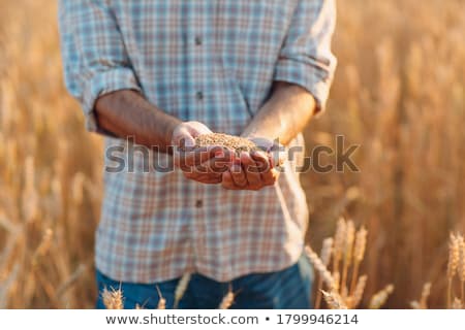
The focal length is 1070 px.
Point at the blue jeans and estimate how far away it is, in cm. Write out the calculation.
Position in the image: (214, 292)
Endpoints: (98, 296), (311, 286)
Size in pixels = √((311 − 98)² + (296 − 286)²) = 213 px
Actual size ≈ 38.9 cm
Distance from the camera = focal length × actual size ÷ size in pixels = 1070 × 38.9 ÷ 213 = 195.4 cm
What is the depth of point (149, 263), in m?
1.880
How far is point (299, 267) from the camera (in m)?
2.037
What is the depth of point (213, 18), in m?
1.857
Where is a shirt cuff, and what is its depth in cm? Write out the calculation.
Position in the image: (103, 89)
Endpoints: (85, 117), (126, 68)
Size in pixels = √((126 − 85)² + (117 − 68)²) = 64 px
Actual size ≈ 11.0 cm
Distance from the camera = focal length × actual size ÷ size in pixels = 1070 × 11.0 ÷ 64 = 183.9 cm
